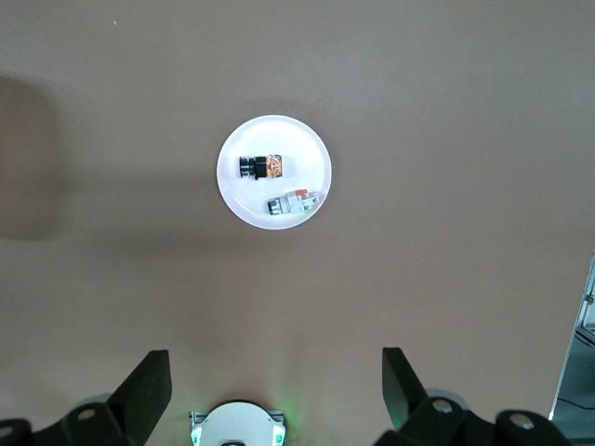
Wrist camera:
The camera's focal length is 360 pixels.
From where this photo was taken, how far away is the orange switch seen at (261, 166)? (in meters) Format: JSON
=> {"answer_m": 0.575}
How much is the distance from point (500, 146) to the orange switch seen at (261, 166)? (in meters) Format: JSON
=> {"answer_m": 0.405}
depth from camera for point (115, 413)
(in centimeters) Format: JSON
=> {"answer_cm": 11.2}
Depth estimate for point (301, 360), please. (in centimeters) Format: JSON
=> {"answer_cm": 70.1}
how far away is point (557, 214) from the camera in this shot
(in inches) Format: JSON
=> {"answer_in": 25.5}
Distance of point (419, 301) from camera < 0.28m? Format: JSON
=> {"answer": false}
